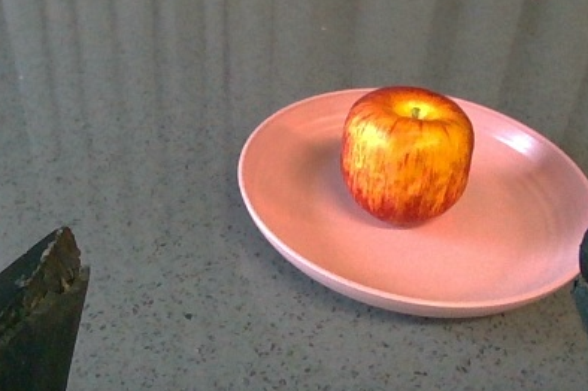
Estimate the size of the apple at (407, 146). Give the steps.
Physical size ≈ 7.5 cm
Edge pixels: (399, 224), (414, 86)
Size in the image = sqrt((414 - 399)^2 + (224 - 86)^2) = 139 px
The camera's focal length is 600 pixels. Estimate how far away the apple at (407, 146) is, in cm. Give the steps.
Distance from the camera = focal length * physical size / size in the image = 600 * 7.5 / 139 = 32.4 cm
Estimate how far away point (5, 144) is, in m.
0.403
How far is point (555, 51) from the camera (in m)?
0.559
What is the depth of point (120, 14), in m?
0.618
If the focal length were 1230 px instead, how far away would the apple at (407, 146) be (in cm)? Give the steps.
Distance from the camera = focal length * physical size / size in the image = 1230 * 7.5 / 139 = 66.4 cm
